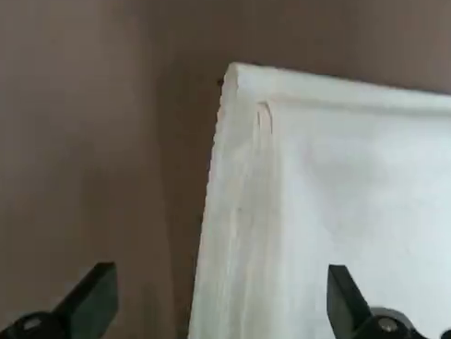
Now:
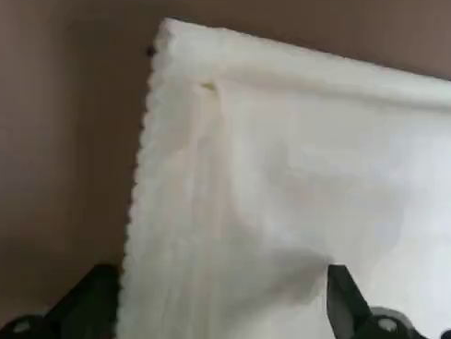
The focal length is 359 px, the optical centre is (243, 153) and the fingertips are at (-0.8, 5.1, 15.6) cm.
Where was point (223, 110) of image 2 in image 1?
[274, 119]
